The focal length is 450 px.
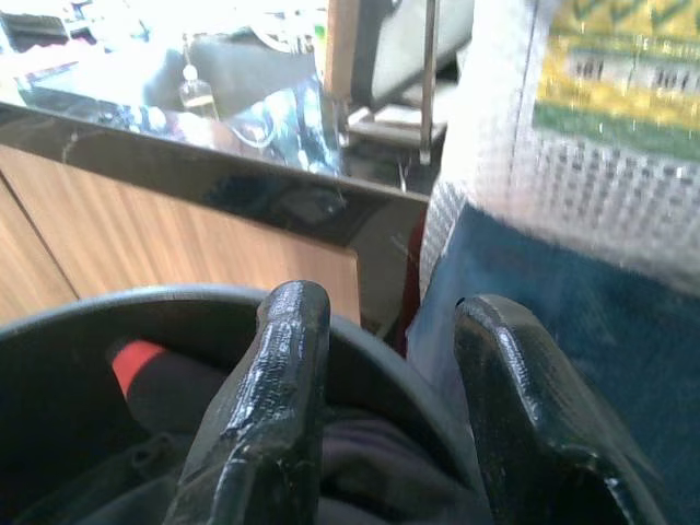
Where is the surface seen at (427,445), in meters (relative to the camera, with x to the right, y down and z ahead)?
(0.028, 0.071, 0.171)

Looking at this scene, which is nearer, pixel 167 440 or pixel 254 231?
pixel 167 440

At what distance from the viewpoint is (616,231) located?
0.785 ft

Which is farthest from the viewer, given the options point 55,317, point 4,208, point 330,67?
point 4,208

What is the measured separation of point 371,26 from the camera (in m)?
0.387

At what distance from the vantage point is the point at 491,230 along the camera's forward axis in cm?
30.7

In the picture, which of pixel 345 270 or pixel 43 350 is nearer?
pixel 43 350

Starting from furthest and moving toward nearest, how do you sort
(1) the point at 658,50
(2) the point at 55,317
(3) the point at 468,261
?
(3) the point at 468,261
(2) the point at 55,317
(1) the point at 658,50

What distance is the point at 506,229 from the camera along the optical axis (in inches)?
11.49

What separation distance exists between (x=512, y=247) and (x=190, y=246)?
600 millimetres

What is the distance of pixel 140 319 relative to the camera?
233 millimetres

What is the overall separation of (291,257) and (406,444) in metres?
0.475

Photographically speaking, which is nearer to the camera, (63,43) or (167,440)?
(167,440)

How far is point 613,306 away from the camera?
10.66 inches

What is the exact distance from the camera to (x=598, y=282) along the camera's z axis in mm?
267

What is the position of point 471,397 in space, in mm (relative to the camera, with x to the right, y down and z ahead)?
(24, 28, 92)

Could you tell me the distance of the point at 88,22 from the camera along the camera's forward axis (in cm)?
111.3

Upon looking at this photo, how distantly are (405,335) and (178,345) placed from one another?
0.371 meters

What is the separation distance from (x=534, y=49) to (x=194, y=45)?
1047 mm

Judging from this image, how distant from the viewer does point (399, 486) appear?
0.143 m

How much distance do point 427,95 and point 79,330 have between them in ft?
1.168

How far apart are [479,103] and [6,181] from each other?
1134 millimetres

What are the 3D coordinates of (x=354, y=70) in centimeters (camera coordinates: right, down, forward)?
(0.0, -17.6, 40.9)
